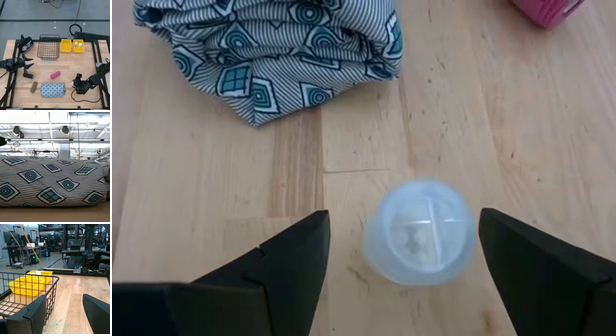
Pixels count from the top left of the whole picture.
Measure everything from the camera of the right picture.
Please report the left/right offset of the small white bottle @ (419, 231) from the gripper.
Right by 0.3cm.

